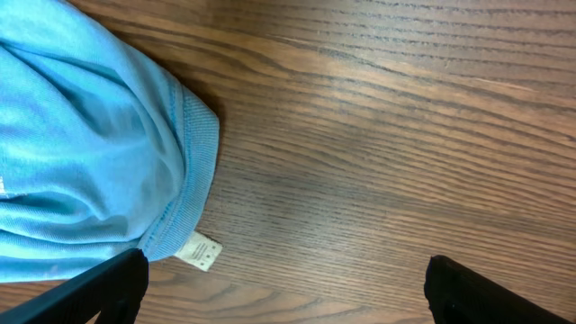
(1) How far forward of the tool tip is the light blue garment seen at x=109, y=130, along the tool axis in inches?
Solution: Around 3.0 inches
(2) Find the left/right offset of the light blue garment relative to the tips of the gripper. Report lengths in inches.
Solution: Left: 3.8 inches
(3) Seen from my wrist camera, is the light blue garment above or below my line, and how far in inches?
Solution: Up: 0.8 inches
